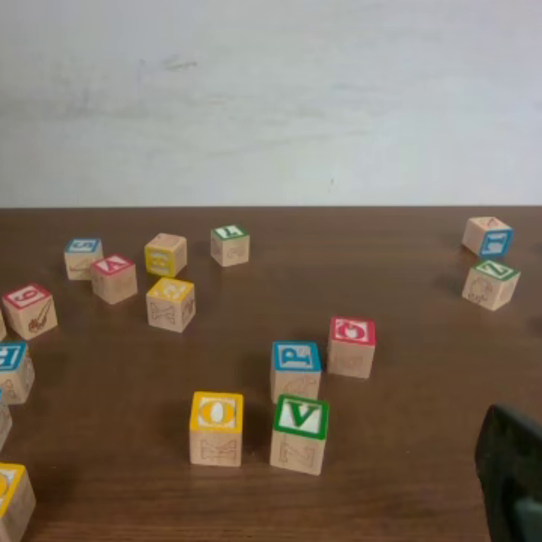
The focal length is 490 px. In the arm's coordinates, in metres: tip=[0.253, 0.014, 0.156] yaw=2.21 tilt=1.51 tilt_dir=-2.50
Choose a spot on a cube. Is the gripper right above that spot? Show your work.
Cube: pixel (217, 407)
Spot straight below the gripper: below the picture
Error right in the picture ≈ 0.007 m
Error up in the picture ≈ 0.145 m
Picture right, in the arm's axes = (cos(yaw), sin(yaw)) = (cos(2.21), sin(2.21)) = (-0.597, 0.803)
Picture up, in the arm's axes = (-sin(yaw), cos(yaw)) = (-0.803, -0.597)
Move = error right * picture right + error up * picture up = 0.007 * (-0.597, 0.803) + 0.145 * (-0.803, -0.597) = (-0.121, -0.081) m
Goal = tip + move = (0.253, 0.014) + (-0.121, -0.081) = (0.132, -0.067) m
Length of the move = sqrt((-0.121)^2 + (-0.081)^2) = 0.146 m
Lined up (within 0.02 m)? 0.146 >= 0.02, so no
